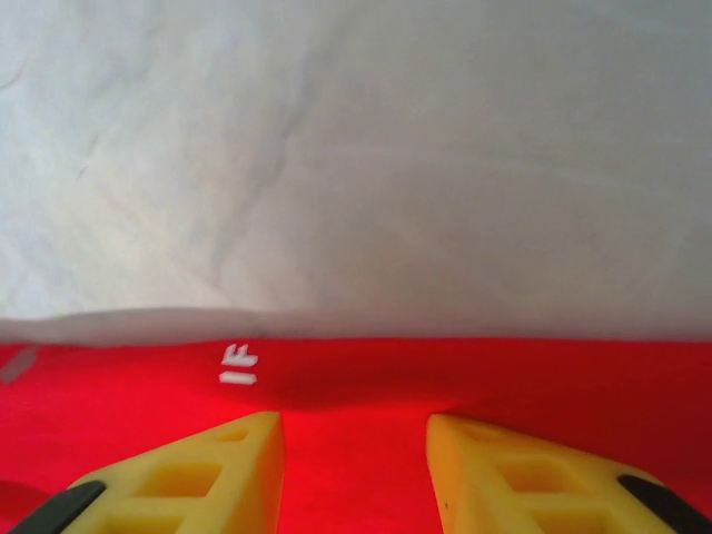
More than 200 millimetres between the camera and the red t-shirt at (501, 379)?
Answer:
Nope
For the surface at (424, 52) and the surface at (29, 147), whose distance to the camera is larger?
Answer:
It's the surface at (29, 147).
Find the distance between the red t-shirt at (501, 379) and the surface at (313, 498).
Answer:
My estimate is 58 millimetres.
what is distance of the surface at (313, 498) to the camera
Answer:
It's about 104 millimetres away.
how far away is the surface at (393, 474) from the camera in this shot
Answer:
I'd say 94 millimetres.
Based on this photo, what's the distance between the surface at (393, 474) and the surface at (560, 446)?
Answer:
Just about 37 millimetres.
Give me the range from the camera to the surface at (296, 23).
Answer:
Roughly 66 millimetres from the viewpoint.
